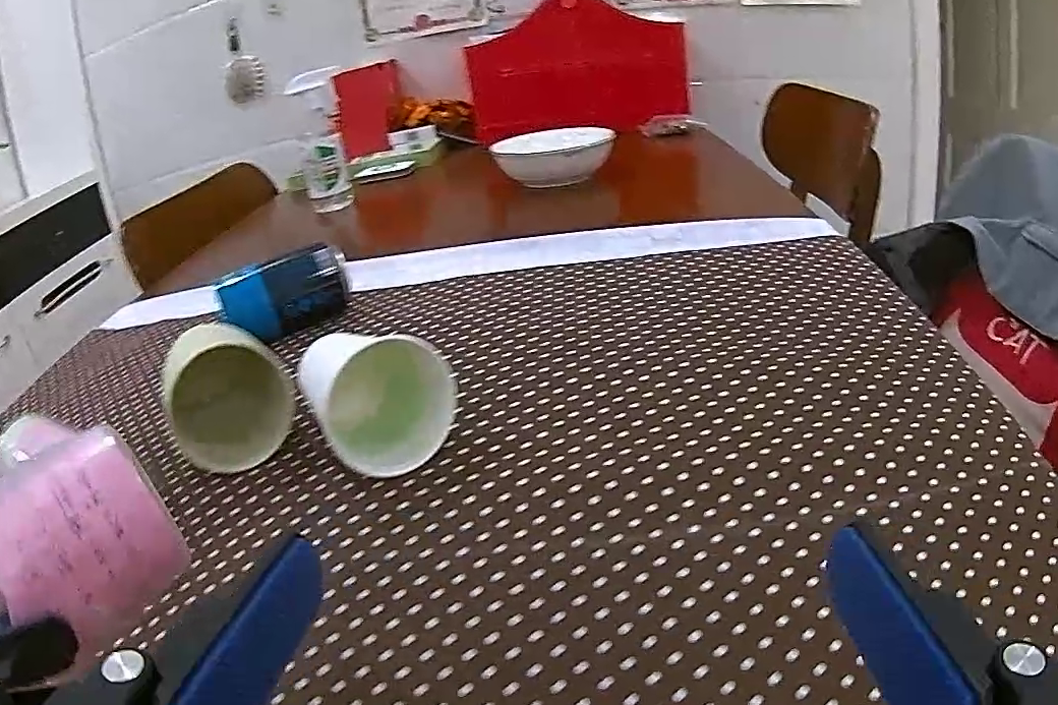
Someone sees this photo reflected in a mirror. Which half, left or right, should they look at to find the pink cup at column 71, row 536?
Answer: right
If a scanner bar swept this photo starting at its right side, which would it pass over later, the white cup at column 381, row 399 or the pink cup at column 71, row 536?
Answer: the pink cup
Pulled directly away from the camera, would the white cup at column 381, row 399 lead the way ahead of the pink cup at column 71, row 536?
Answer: yes
